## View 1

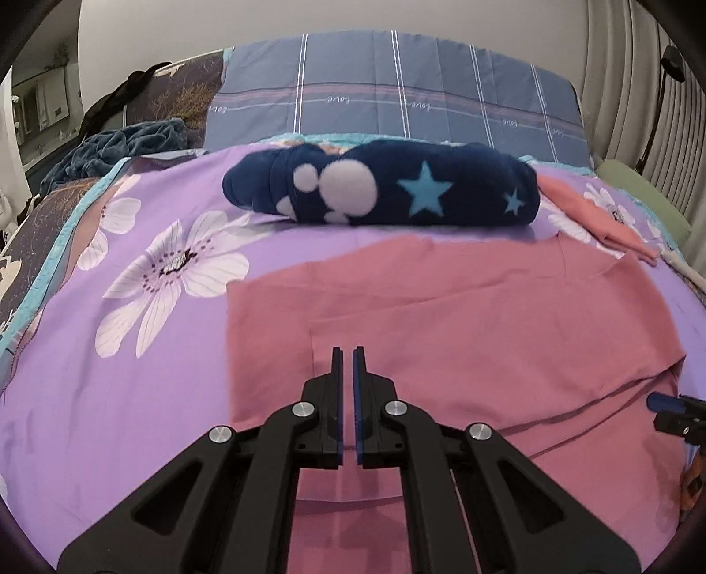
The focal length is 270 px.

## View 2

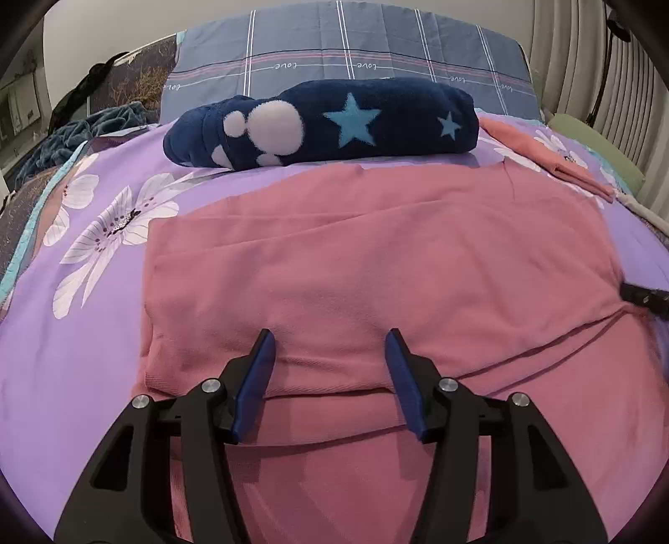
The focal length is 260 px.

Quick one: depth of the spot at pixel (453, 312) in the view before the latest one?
18.2 cm.
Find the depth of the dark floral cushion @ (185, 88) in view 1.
63.9 cm.
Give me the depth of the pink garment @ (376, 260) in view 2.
13.4 cm.
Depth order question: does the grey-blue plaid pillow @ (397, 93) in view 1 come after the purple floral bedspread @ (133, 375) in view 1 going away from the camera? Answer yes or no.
Yes.
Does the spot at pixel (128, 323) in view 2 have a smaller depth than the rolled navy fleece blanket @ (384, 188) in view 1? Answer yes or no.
Yes.
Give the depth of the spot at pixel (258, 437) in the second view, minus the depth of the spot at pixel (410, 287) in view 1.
-11.9 cm.
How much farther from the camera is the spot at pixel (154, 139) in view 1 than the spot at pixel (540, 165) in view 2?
33.4 cm.
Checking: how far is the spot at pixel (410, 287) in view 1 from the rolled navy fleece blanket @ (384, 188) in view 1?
11.2 cm.
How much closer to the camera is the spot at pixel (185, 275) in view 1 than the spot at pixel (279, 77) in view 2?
33.1 cm.
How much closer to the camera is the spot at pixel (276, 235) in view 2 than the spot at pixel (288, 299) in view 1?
4.0 cm.
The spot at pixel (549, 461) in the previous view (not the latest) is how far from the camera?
10.2 cm.
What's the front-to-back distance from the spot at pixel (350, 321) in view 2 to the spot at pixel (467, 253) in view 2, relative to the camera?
2.2 cm.
